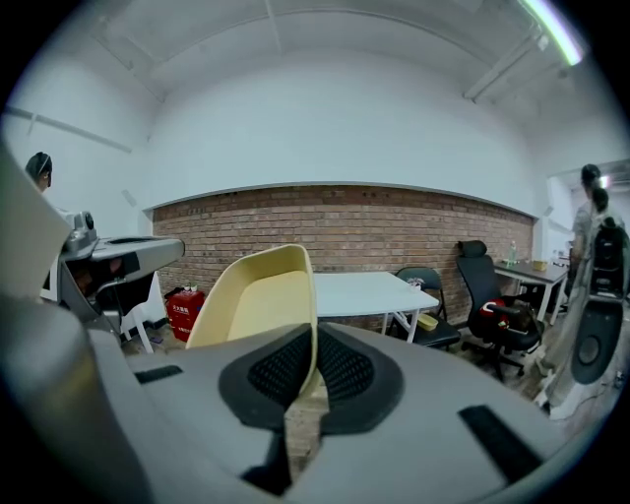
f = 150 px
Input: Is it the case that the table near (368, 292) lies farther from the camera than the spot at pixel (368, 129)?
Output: no
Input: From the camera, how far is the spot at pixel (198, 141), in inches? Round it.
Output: 37 in.
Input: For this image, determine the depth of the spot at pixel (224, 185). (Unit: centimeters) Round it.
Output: About 99 cm from the camera.
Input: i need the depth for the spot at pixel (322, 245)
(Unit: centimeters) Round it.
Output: Depth: 115 cm.
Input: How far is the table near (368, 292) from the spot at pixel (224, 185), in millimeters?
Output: That's roughly 1245 mm.
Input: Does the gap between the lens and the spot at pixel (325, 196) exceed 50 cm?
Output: yes
